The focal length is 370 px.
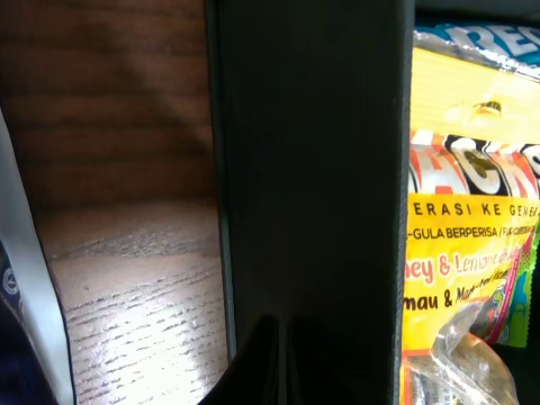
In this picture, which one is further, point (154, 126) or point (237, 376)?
point (154, 126)

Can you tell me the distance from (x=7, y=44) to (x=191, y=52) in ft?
0.16

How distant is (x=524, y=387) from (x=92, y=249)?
0.654ft

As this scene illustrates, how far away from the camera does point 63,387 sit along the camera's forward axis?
109 mm

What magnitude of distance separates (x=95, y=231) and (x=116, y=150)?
26 millimetres

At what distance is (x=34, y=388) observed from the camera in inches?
3.69

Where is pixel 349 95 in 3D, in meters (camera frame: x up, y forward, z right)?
(0.020, 0.067, 0.015)

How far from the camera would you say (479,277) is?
0.12m

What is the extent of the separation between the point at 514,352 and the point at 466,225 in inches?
5.33

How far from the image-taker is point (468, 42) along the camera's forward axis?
112mm

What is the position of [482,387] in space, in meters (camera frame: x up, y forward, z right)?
(-0.070, 0.134, 0.080)

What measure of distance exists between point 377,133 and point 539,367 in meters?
0.20

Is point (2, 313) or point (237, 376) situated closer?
point (237, 376)

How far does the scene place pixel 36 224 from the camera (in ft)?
0.35

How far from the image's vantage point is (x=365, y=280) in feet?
0.23

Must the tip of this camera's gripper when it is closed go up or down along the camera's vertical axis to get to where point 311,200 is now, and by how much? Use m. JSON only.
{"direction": "up", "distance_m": 0.034}

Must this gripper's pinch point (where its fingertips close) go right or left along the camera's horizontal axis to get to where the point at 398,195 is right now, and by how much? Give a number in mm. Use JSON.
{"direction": "right", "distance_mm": 20}

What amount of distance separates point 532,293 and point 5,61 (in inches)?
10.72

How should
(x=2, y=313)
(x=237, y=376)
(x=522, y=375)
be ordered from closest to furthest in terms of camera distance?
(x=237, y=376)
(x=2, y=313)
(x=522, y=375)

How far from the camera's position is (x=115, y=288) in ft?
0.40

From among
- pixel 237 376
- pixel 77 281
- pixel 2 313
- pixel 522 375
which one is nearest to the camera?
pixel 237 376

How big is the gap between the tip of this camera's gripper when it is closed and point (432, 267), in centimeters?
5.2

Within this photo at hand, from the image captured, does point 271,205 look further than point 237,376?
Yes

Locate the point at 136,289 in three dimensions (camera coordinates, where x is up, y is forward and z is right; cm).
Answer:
(-2.9, 12.4, -4.5)

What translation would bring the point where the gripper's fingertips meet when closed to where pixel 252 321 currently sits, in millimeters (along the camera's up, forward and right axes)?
(-6, 28, -8)

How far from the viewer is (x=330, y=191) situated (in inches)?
2.96

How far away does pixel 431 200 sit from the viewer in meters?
0.11
